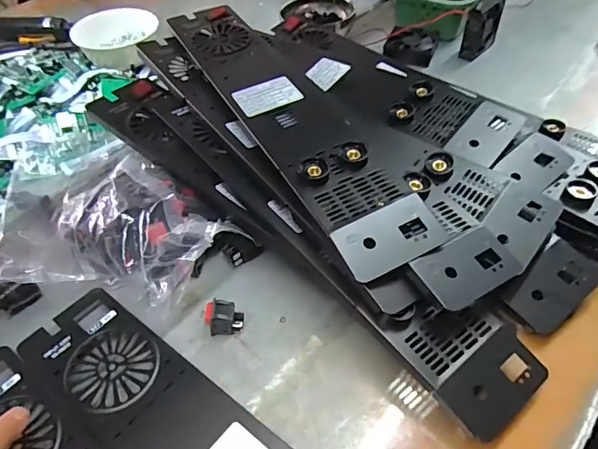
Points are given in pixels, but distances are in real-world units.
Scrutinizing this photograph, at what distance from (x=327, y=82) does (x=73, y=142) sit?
0.36 metres

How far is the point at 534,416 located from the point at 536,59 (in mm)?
638

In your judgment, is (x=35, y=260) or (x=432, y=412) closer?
(x=432, y=412)

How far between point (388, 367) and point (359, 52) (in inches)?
18.16

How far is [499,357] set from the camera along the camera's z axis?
0.39 m

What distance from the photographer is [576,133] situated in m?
0.62

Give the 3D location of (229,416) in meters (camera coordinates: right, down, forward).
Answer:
(-0.059, 0.163, 0.382)

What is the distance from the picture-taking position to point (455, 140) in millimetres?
536

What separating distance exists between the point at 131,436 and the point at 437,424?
260mm

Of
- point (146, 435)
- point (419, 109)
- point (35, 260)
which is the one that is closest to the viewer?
point (146, 435)

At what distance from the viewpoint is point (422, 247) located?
407 mm

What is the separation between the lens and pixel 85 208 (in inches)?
18.76

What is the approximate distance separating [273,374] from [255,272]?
0.409 ft

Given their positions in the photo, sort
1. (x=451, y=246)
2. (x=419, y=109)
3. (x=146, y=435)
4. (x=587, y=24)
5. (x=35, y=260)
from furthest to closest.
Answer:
1. (x=587, y=24)
2. (x=419, y=109)
3. (x=35, y=260)
4. (x=451, y=246)
5. (x=146, y=435)

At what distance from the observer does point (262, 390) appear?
15.94 inches

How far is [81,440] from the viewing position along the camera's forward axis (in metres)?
0.37

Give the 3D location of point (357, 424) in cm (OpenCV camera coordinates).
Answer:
(5.1, 17.4, 39.0)

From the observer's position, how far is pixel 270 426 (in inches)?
15.00

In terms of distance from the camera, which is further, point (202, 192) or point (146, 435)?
point (202, 192)

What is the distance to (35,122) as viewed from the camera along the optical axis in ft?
2.21

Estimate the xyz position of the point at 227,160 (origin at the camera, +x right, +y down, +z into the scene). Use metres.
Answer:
(-0.077, -0.068, 0.510)

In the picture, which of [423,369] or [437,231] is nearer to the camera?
[423,369]

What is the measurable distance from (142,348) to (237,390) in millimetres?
102
